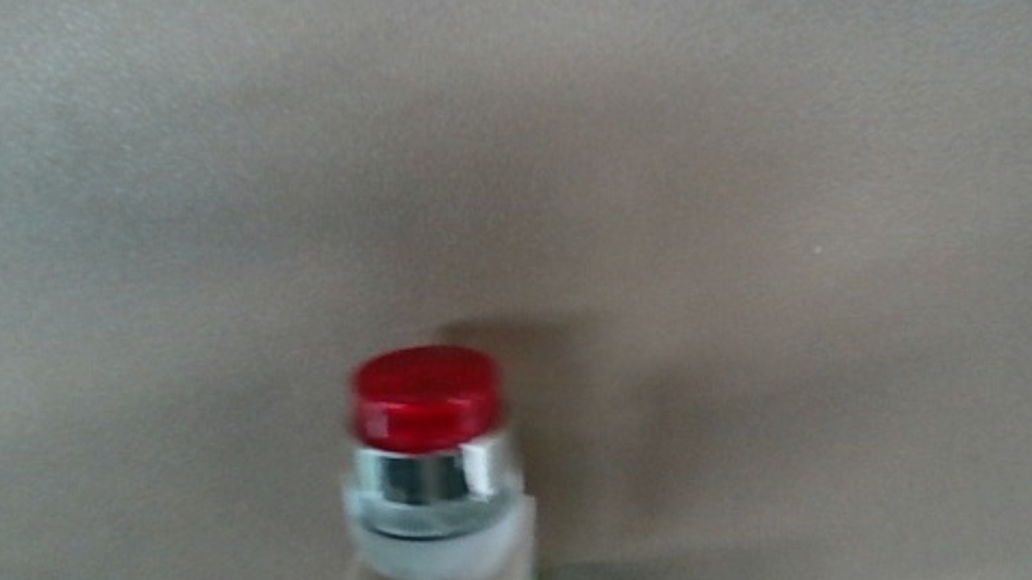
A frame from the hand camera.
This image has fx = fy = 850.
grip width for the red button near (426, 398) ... 2.2cm
